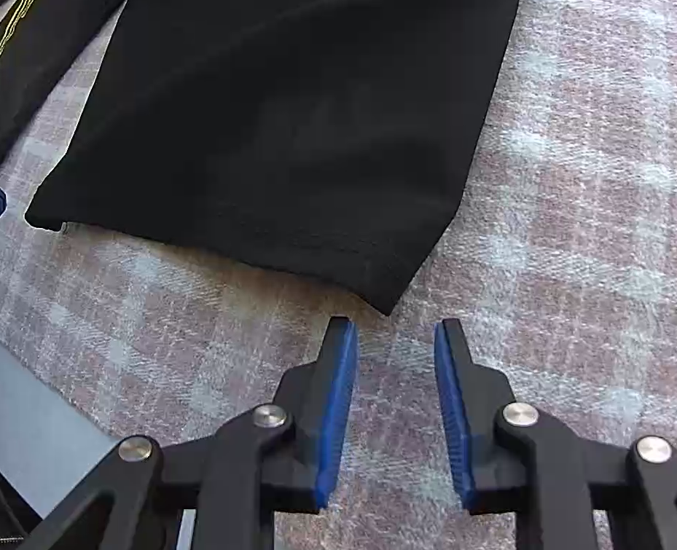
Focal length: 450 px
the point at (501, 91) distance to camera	5 inches
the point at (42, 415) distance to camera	6 inches
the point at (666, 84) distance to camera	4 inches
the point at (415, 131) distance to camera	5 inches
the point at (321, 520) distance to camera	4 inches
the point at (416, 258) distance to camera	5 inches
